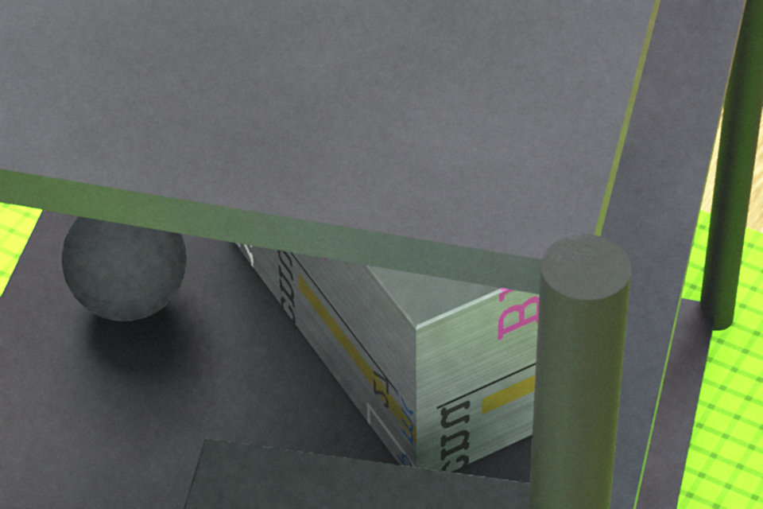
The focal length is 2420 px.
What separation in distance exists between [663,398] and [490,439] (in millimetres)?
367

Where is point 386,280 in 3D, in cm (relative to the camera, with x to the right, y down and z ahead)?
(0.1, 0.7, 69.4)

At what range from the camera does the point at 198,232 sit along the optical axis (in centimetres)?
46.5

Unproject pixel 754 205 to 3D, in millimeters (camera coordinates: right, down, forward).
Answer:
(336, -44, 2176)

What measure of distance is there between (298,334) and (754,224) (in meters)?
1.428

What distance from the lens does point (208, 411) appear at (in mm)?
756

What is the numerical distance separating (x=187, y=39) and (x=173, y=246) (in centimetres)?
27.8

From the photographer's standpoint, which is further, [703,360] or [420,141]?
[703,360]

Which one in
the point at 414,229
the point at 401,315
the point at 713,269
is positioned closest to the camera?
the point at 414,229

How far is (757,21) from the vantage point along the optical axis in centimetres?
99.5

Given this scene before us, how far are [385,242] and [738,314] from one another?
705mm

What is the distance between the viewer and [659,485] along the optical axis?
41.62 inches

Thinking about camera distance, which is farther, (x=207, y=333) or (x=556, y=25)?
(x=207, y=333)

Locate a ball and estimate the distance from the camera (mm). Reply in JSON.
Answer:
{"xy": [122, 268], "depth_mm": 755}

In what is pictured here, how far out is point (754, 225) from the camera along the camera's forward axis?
2.159 m

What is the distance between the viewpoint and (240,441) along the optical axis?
29.45 inches

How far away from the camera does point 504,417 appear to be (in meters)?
0.733

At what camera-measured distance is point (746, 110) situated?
1.030m
